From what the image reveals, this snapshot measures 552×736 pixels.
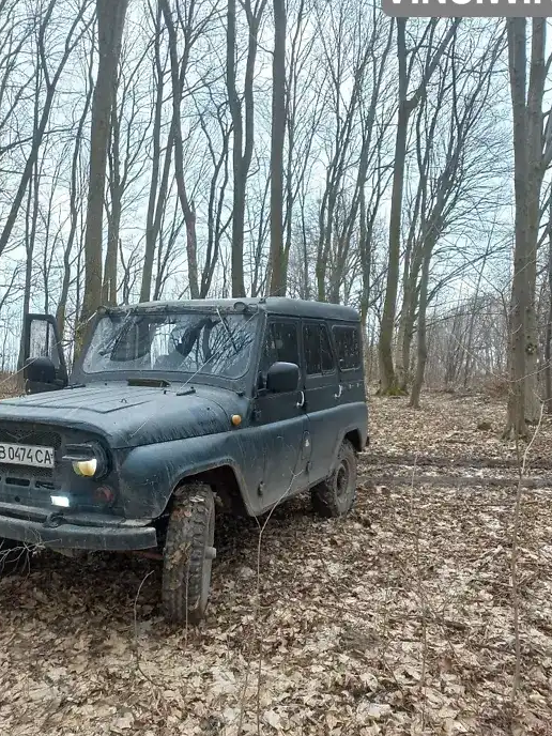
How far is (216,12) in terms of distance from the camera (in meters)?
17.3

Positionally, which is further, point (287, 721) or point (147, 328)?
point (147, 328)

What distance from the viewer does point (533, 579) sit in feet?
15.0

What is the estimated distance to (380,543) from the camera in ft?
17.5

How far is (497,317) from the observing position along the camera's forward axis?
9.20 meters

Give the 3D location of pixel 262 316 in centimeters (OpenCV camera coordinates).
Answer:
(-11, -43, 485)

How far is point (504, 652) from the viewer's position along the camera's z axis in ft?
11.4

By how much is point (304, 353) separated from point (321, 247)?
70.5 feet

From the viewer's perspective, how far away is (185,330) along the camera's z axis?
492 cm

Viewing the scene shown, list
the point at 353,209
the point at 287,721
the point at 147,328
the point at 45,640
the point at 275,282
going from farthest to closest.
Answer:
1. the point at 353,209
2. the point at 275,282
3. the point at 147,328
4. the point at 45,640
5. the point at 287,721

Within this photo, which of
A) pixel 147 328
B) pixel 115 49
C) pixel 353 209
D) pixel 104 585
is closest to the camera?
pixel 104 585

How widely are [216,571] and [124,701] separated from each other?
158 cm

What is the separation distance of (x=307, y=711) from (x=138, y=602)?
5.04 feet

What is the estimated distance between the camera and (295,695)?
120 inches

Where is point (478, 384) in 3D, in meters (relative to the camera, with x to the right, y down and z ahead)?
(7.36, 0.61, 21.63)

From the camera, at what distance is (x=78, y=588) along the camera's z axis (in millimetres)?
4176

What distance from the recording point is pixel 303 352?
5.43 metres

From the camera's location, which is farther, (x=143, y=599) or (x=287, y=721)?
(x=143, y=599)

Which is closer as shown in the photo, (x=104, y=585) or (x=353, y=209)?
(x=104, y=585)

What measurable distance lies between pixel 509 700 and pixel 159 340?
3.48 meters

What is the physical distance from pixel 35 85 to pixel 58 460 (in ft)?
71.8

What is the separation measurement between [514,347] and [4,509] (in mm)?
8272

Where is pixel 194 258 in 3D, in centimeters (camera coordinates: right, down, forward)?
(-224, -300, 1616)
